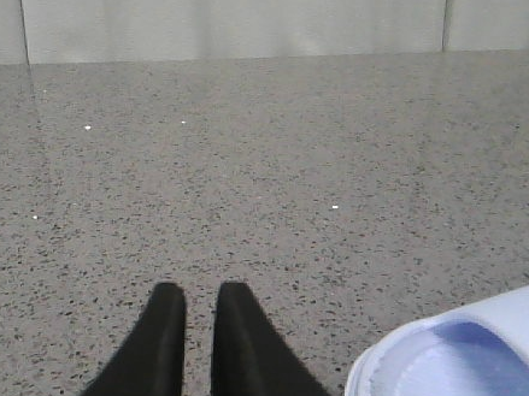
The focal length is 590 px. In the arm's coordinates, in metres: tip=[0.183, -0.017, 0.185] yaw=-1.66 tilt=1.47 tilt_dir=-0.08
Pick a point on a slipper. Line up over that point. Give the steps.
Slipper: at (491, 385)
Spot straight below the gripper: below the image
Gap right in the image ≈ 0.090 m
Gap up in the image ≈ 0.047 m
Image right, in the arm's axes = (cos(yaw), sin(yaw)) = (cos(-1.66), sin(-1.66)) = (-0.089, -0.996)
Image up, in the arm's axes = (-sin(yaw), cos(yaw)) = (0.996, -0.089)
Move = gap right * image right + gap up * image up = 0.090 * (-0.089, -0.996) + 0.047 * (0.996, -0.089) = (0.039, -0.094) m
Target = tip + move = (0.183, -0.017) + (0.039, -0.094) = (0.222, -0.111) m
Distance to move = sqrt(0.039^2 + (-0.094)^2) = 0.102 m
Lined up before moving (within 0.02 m)? 0.102 >= 0.02, so no
